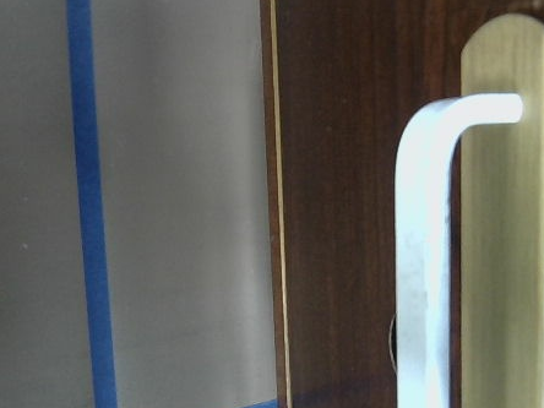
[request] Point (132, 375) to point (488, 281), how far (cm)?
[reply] 17.6 centimeters
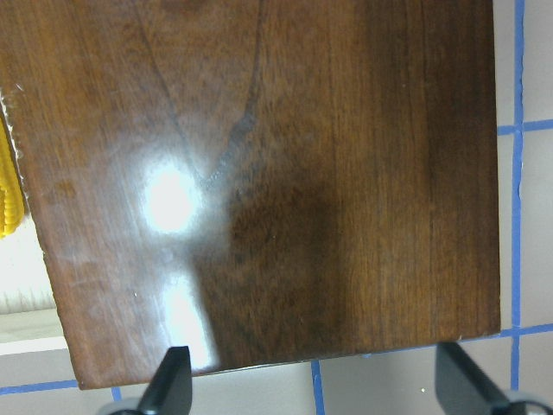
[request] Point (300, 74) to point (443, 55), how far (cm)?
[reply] 7.5 centimeters
